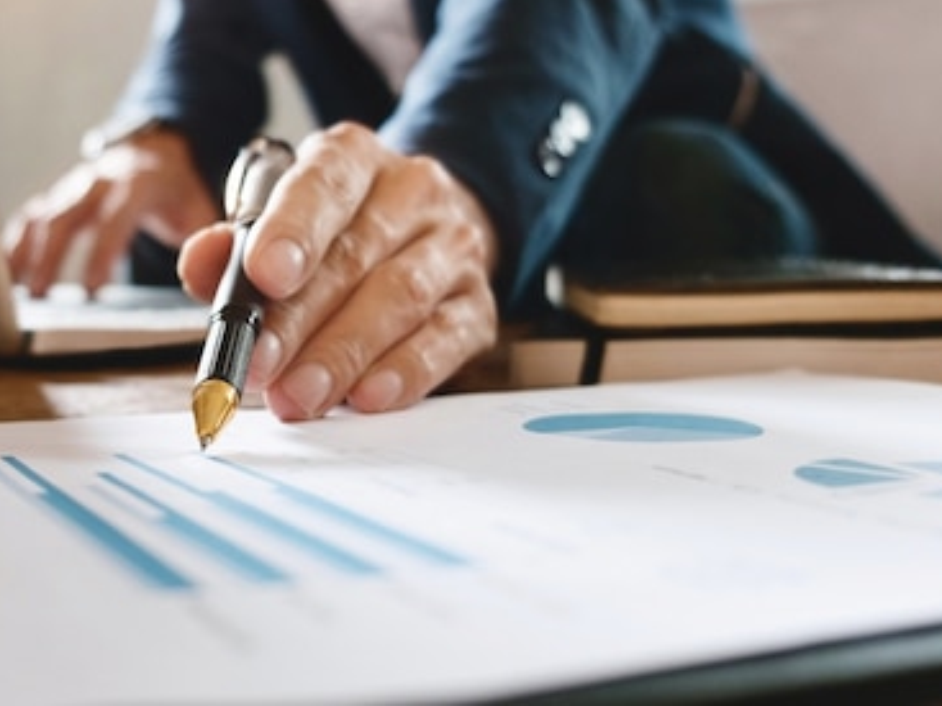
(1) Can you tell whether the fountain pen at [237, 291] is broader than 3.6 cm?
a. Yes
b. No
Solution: b
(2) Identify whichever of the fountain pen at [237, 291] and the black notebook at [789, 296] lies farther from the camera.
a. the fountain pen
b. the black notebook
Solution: b
